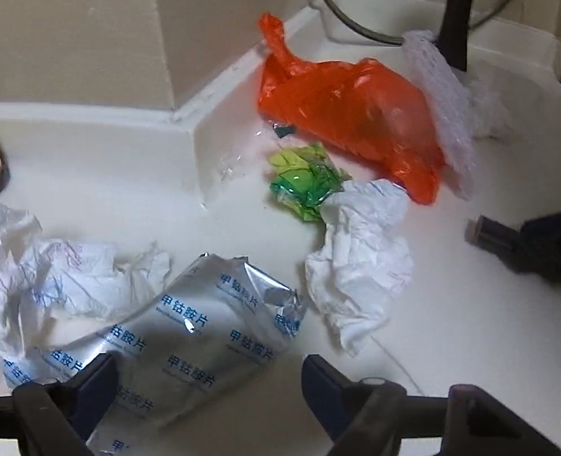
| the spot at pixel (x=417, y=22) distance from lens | 0.54 m |
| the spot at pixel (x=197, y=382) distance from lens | 0.16 m |
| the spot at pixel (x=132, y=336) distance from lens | 0.16 m |
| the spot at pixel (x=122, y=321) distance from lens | 0.16 m |
